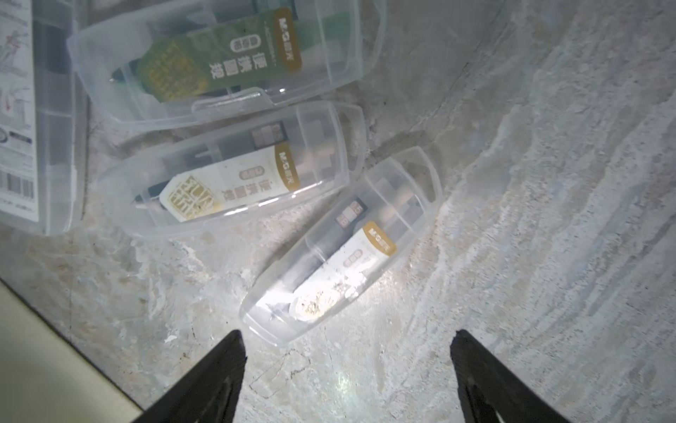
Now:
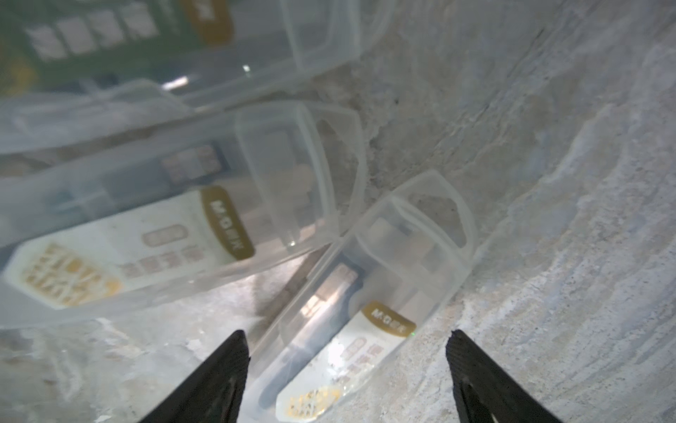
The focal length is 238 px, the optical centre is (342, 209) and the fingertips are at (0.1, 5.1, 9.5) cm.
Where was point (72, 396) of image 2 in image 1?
[155, 315]
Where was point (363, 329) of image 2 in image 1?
[362, 243]
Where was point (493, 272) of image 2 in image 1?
[457, 223]
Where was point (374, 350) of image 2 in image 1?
[367, 262]
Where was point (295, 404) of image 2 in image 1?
[305, 302]
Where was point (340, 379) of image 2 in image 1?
[340, 284]
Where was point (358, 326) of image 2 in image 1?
[358, 240]
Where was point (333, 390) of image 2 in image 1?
[334, 293]
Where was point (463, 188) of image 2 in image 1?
[431, 159]
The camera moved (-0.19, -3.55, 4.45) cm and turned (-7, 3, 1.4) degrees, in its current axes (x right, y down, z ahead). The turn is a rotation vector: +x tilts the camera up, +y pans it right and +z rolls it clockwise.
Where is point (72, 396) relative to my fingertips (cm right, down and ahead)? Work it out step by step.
In image 1: (155, 315)
Lens distortion: small
With the camera's turn undone = (155, 315) rotated by (7, -3, -1.4) degrees = (146, 290)
Shift in y = 290 − 396 = -106 px
Pixels from centre = 290 − 209 = 81 px
Depth = (focal length × move down − pixels from centre × move ahead) / shift = (238 × (-3.55) − 81 × 4.45) / (-106) = (-844.9 − 360.45) / (-106) = -1205.35 / (-106) = 11.4 cm
Right of the camera ≈ -13.0 cm
Down from the camera ≈ 8.4 cm
Offset = (right, down, depth) − fingertips = (-13.0, 8.4, 11.4) − (0.1, 5.1, 9.5) = (-13.1, 3.3, 1.9) cm
Would the fingertips close on that exact spot? no
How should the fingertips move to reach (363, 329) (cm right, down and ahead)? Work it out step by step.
In image 1: (362, 243)
Lens distortion: small
With the camera's turn undone = (362, 243) rotated by (7, -3, -1.4) degrees = (350, 213)
Shift in y = 213 − 329 = -116 px
Pixels from centre = 213 − 209 = 4 px
Depth = (focal length × move down − pixels from centre × move ahead) / shift = (238 × (-3.55) − 4 × 4.45) / (-116) = (-844.9 − 17.8) / (-116) = -862.7 / (-116) = 7.4 cm
Right of the camera ≈ 0.7 cm
Down from the camera ≈ 3.5 cm
Offset = (right, down, depth) − fingertips = (0.7, 3.5, 7.4) − (0.1, 5.1, 9.5) = (0.6, -1.6, -2.1) cm
Would the fingertips close on that exact spot? no
